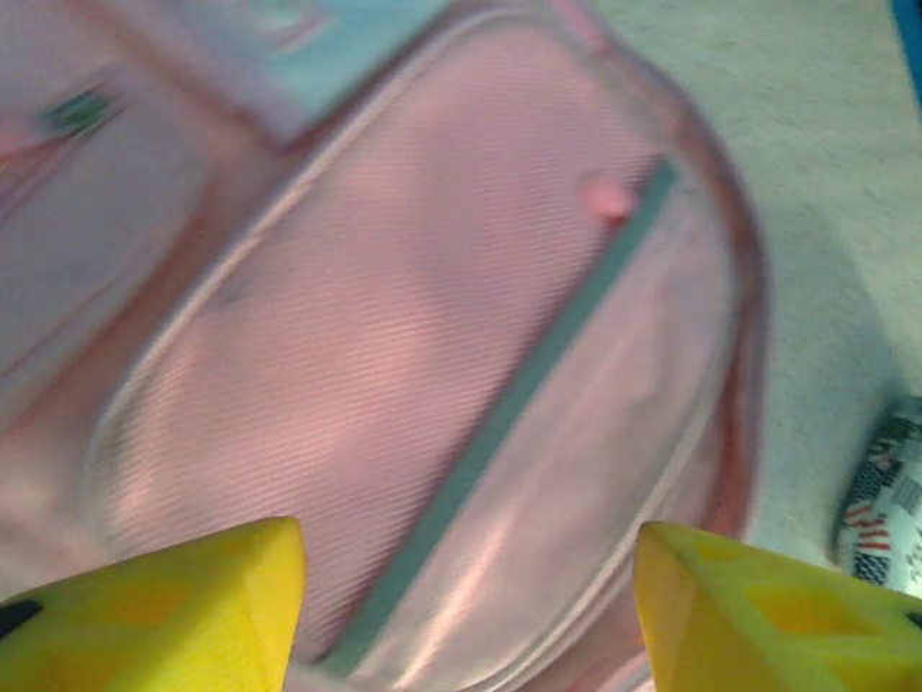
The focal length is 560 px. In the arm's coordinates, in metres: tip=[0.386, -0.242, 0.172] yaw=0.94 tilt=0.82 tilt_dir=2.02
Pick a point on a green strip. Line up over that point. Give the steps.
Green strip: pixel (369, 620)
Spot straight below the gripper: (351, 518)
Offset right in the picture ≈ 0.006 m
Offset up in the picture ≈ -0.027 m
Picture right, in the arm's axes = (cos(yaw), sin(yaw)) = (cos(0.94), sin(0.94)) = (0.590, 0.808)
Picture up, in the arm's axes = (-sin(yaw), cos(yaw)) = (-0.808, 0.590)
Move = offset right × picture right + offset up × picture up = 0.006 × (0.590, 0.808) + (-0.027) × (-0.808, 0.590) = (0.025, -0.011) m
New position = tip + move = (0.386, -0.242) + (0.025, -0.011) = (0.411, -0.253) m
Distance to move = √(0.025² + (-0.011)²) = 0.027 m
Lined up to begin with (within 0.02 m)? 0.027 ≥ 0.02, so no
